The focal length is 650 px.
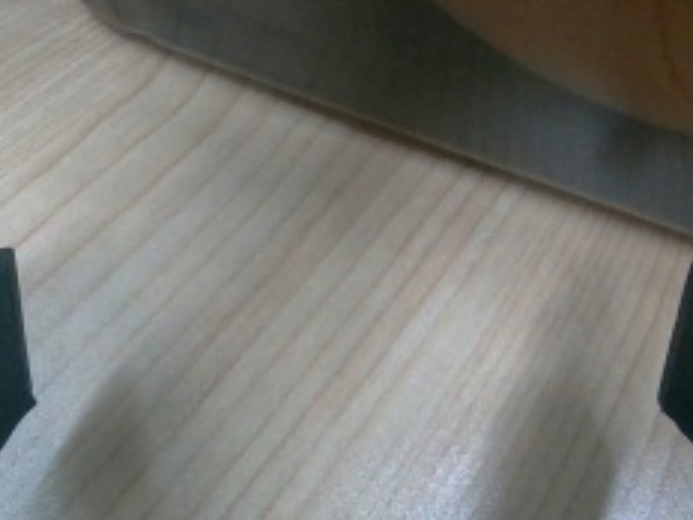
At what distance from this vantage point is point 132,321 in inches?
4.41

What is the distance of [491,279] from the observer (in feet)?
0.404

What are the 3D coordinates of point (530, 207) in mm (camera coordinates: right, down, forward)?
(36, -10, 131)

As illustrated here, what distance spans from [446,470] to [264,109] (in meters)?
0.079

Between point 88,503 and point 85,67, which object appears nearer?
point 88,503

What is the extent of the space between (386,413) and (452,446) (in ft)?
0.039

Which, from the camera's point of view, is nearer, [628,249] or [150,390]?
[150,390]

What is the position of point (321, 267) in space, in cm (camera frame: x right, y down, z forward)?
(-0.5, 0.1, 12.1)

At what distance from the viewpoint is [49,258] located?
0.379 ft

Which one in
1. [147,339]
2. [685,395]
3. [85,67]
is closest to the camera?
[685,395]

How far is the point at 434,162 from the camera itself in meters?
0.133

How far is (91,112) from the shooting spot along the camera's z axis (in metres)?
0.130

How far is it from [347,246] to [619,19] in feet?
0.187

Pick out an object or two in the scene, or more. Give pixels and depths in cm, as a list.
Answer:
- box wall (368, 28): 11.0 cm

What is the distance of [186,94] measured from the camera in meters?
0.135

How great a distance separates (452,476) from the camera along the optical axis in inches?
4.21

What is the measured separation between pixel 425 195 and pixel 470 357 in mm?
33

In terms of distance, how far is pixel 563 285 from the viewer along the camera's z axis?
4.89 inches
